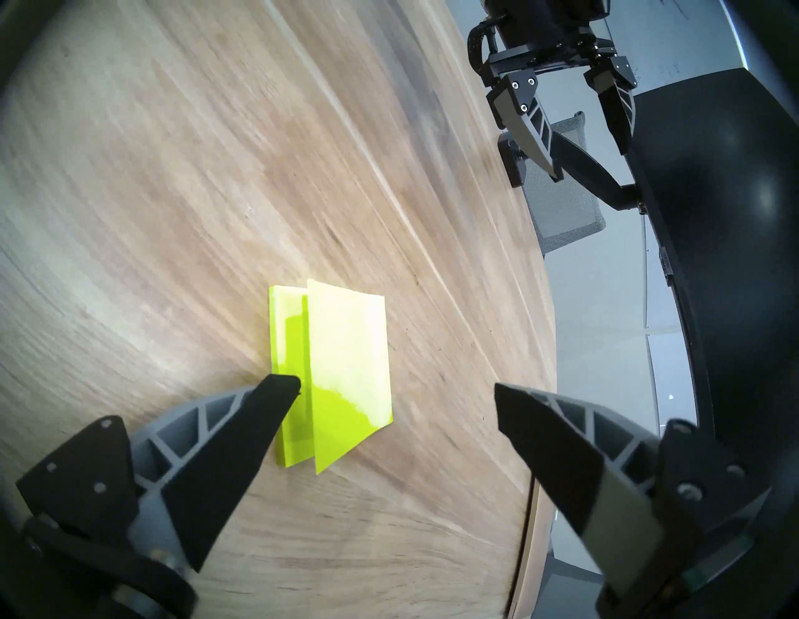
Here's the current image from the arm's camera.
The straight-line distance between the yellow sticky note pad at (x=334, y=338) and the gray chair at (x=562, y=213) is 1230mm.
